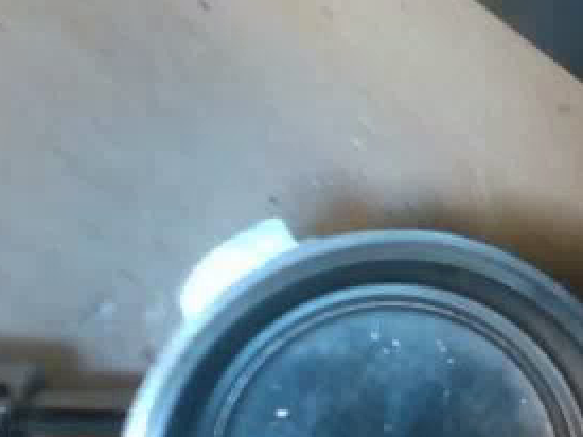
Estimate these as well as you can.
Question: Tell me how far it is between the point at <15, 181> and the point at <367, 141>.
(1) 5.0 centimetres
(2) 3.5 centimetres
Answer: 1

Question: Tell me how far it is between the point at <355, 111> and the point at <191, 425>.
(1) 5.4 centimetres
(2) 56.6 centimetres
(3) 11.8 centimetres
(4) 25.8 centimetres
Answer: 1

Question: Tell me how far it is between the point at <174, 83> and the point at <497, 200>.
(1) 2.7 centimetres
(2) 4.7 centimetres
(3) 1.5 centimetres
Answer: 2

Question: Which one is more in the foreground, the point at <497, 200> or the point at <414, 401>?
(1) the point at <497, 200>
(2) the point at <414, 401>
Answer: 2

Question: Find the distance between the point at <191, 425> and the camera.
(1) 9.5 centimetres
(2) 14.4 centimetres
Answer: 2

Question: For this image, determine the depth of the point at <15, 181>.
(1) 31.7 centimetres
(2) 18.3 centimetres
Answer: 2

